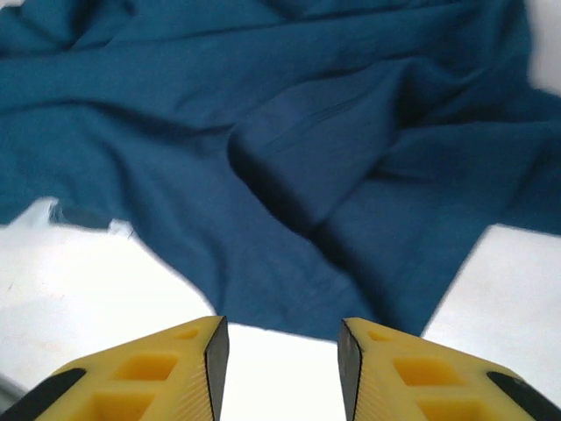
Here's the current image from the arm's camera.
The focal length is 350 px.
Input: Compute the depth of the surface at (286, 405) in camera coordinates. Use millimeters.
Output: 217 mm.
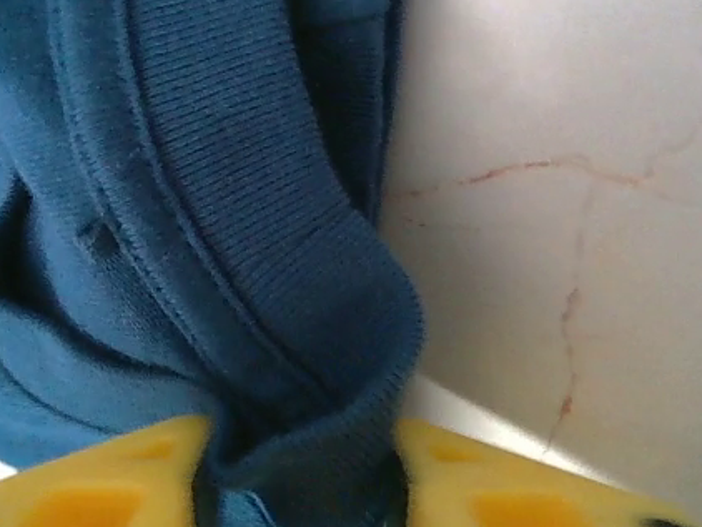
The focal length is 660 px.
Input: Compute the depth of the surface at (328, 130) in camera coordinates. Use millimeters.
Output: 85 mm.
